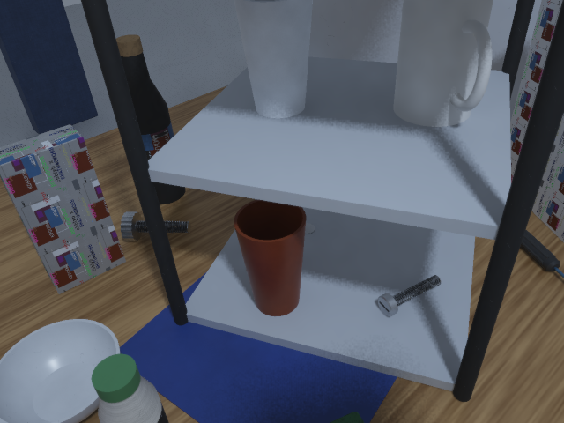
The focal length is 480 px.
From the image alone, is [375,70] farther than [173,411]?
Yes

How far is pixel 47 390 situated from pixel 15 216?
1.089ft

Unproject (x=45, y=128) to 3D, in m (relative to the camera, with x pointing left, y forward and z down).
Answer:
(1.129, 2.310, -0.398)

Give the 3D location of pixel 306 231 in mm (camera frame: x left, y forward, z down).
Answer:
(-31, 617, 25)

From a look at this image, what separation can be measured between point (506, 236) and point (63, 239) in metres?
0.454

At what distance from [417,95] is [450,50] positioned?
4.7cm

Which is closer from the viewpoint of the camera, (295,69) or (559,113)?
(559,113)

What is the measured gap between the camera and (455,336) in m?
0.480

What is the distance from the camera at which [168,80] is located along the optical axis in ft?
9.136

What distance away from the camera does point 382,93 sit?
1.648 ft

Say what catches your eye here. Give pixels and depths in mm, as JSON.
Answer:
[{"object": "mug", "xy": [442, 60], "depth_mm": 403}, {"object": "cup", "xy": [272, 256], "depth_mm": 448}, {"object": "bolt", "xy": [137, 227], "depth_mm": 632}, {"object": "screwdriver", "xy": [540, 253], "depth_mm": 561}]

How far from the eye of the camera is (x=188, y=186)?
40.5 centimetres

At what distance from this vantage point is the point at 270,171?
0.396m

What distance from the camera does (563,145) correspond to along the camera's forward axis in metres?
0.569

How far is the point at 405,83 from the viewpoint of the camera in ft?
1.425

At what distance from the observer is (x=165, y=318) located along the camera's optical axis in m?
0.534

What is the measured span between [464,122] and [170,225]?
376 millimetres

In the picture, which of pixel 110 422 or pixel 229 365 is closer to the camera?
pixel 110 422
